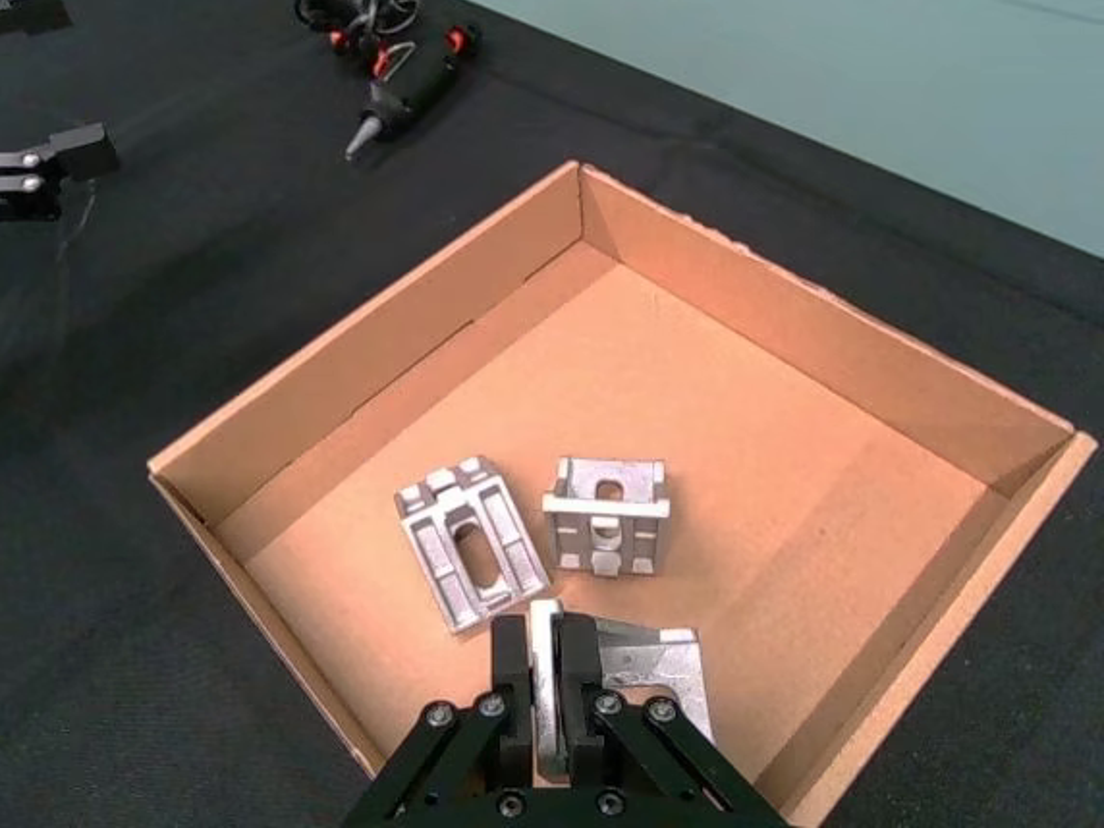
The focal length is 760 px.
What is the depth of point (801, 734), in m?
0.21
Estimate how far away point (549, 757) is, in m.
0.14
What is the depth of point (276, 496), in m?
0.28
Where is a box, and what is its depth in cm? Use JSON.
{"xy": [861, 481], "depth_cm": 25.2}
